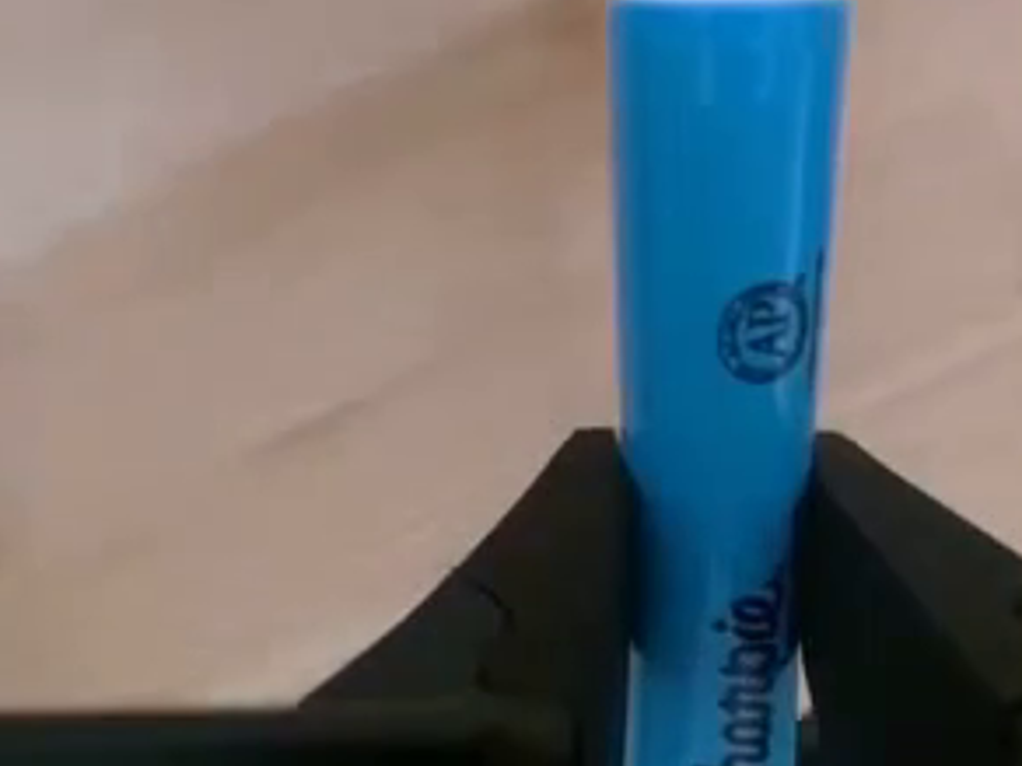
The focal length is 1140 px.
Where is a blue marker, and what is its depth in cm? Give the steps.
Location: (726, 54)
Edge pixels: (628, 452), (810, 452)
Size in the image = 810 - 628 = 182 px
Actual size: about 1.5 cm
Depth = focal length * actual size / size in the image = 1140 * 1.5 / 182 = 9.4 cm
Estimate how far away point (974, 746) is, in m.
0.063
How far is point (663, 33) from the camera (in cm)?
8.7
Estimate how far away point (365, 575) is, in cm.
21.7
